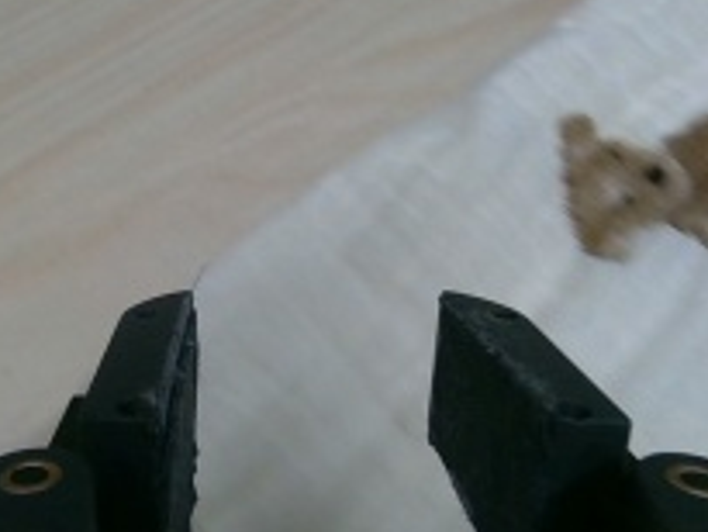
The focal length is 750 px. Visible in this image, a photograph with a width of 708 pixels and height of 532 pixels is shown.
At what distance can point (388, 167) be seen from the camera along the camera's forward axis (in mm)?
194

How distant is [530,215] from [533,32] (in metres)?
0.07

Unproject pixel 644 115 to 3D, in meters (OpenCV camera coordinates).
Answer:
(0.074, -0.039, 0.209)

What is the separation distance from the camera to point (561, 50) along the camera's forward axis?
22.1cm

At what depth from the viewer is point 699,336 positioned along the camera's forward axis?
17.4 centimetres

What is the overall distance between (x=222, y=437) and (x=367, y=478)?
3.1cm

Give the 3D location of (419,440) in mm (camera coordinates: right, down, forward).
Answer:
(13, 36, 155)

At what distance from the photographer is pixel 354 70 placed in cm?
21.2

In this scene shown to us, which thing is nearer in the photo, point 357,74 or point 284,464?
point 284,464

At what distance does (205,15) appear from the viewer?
22.0cm

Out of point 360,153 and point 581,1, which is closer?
point 360,153

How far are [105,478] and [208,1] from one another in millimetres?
184

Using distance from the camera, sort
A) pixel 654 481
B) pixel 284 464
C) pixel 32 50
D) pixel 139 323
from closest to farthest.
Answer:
1. pixel 654 481
2. pixel 139 323
3. pixel 284 464
4. pixel 32 50

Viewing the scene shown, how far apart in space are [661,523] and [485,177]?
13.6cm

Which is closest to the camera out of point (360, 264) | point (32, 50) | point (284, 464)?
point (284, 464)

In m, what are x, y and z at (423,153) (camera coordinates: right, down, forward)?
(0.017, -0.028, 0.197)

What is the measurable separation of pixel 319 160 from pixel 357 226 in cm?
2.2

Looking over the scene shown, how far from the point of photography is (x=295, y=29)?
219mm

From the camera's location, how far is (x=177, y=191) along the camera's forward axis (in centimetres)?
18.4

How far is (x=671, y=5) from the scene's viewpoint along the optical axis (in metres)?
0.23

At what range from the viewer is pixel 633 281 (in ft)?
0.59

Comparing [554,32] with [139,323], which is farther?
[554,32]

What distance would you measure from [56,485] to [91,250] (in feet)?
0.38
